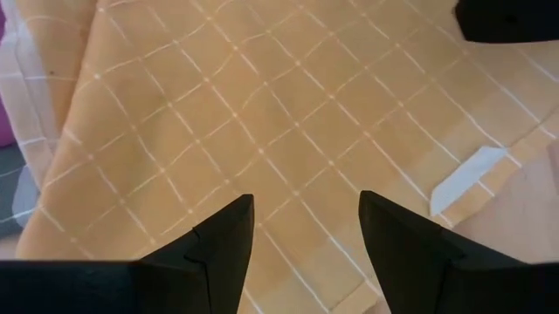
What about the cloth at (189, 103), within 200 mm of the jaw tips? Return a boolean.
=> True
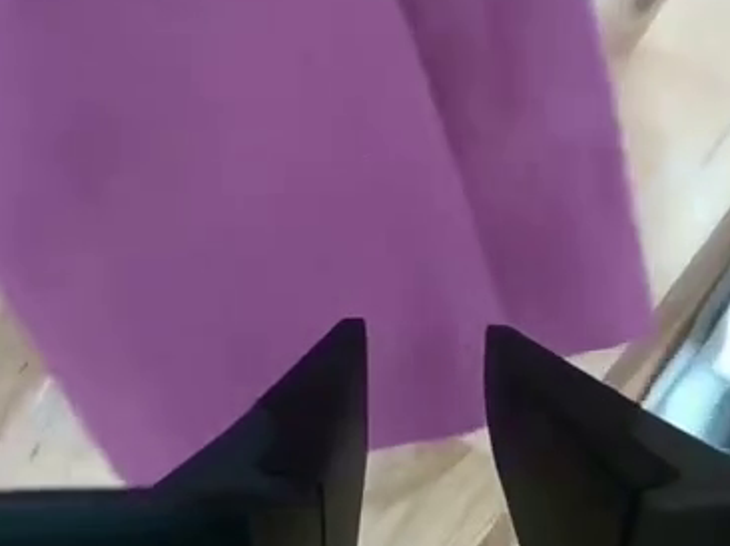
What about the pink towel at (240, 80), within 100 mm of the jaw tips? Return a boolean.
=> True
